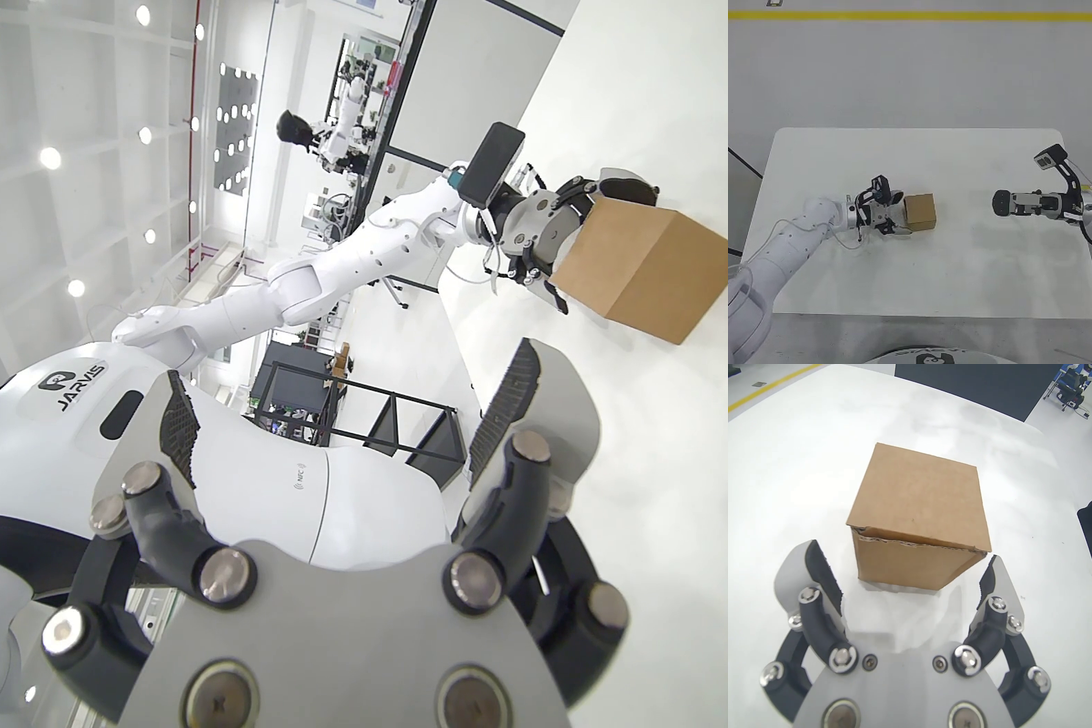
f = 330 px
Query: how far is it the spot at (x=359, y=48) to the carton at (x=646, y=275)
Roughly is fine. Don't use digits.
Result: Six hundred fifty-five centimetres.
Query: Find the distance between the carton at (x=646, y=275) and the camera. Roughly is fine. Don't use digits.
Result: Twenty-three centimetres.
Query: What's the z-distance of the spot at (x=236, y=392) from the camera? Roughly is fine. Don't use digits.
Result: Five hundred forty-six centimetres.
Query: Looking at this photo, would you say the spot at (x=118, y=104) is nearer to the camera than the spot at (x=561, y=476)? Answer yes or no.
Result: No.
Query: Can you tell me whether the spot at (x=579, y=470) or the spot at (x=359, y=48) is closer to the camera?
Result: The spot at (x=579, y=470).
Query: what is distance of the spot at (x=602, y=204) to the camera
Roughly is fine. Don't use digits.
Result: Twenty-seven centimetres.
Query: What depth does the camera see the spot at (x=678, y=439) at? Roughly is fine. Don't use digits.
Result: Twenty-four centimetres.
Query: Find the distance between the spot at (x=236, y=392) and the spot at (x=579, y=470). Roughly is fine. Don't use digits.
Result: Five hundred eighty-three centimetres.
